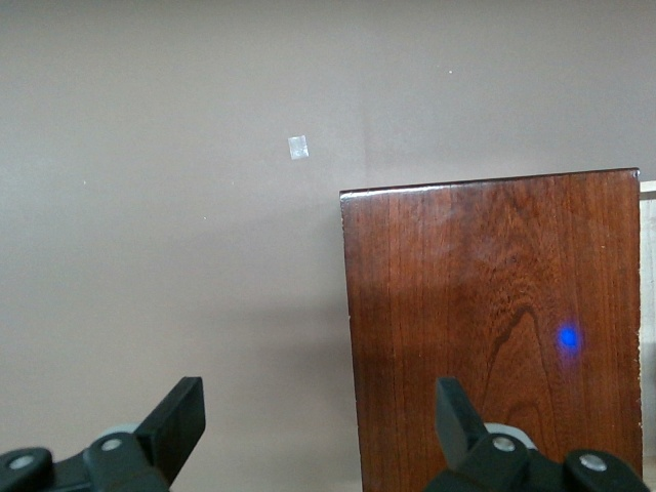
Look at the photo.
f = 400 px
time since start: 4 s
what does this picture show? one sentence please it shows a glossy reddish-brown wooden panel against a plain greyish surface, with two black gripper fingers at the bottom.
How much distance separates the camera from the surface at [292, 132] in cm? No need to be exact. 55cm.
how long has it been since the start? it's been 4 seconds since the start.
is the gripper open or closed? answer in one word open
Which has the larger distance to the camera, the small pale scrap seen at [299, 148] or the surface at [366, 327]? The small pale scrap seen at [299, 148].
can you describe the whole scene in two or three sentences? a plain greyish surface fills most of the view, with a small pale square stuck on it near the middle. on the right is a shiny reddish-brown wooden panel with a blue spot of light on it. two black gripper fingers reach in from the bottom.
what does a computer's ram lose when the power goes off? the data stored in it
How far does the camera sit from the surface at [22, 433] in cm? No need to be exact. 61cm.
